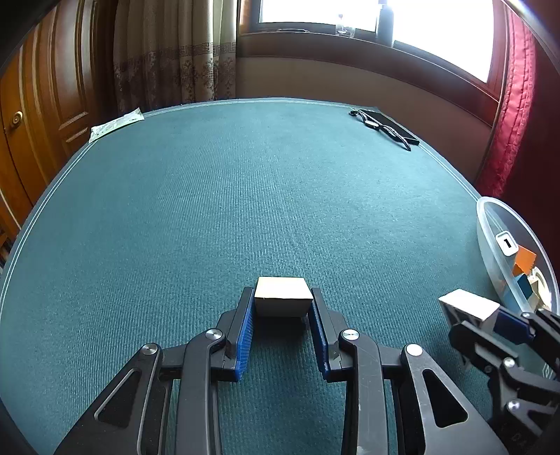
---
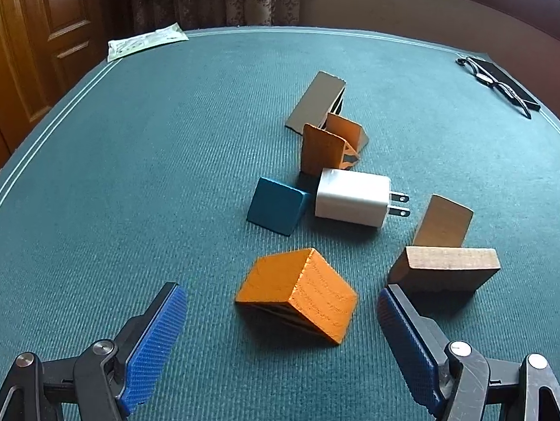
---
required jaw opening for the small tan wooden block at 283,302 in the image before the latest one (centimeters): 3
